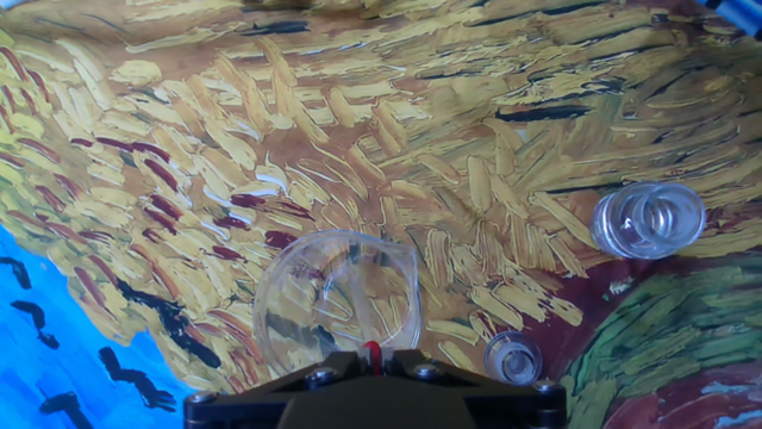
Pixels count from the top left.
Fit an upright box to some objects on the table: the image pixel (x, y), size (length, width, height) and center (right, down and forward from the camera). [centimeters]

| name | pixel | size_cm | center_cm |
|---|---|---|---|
| small clear glass vial | [645, 221] | [4.3, 4.2, 7.5] | [15.4, 0.6, 32.8] |

